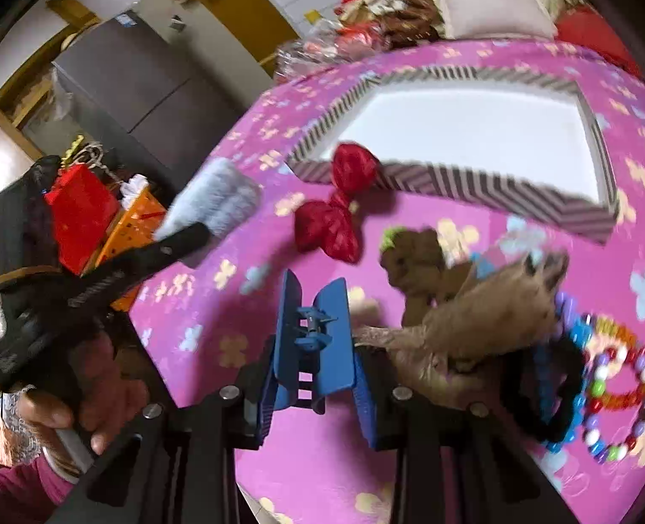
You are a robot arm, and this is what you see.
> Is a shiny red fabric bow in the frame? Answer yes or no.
Yes
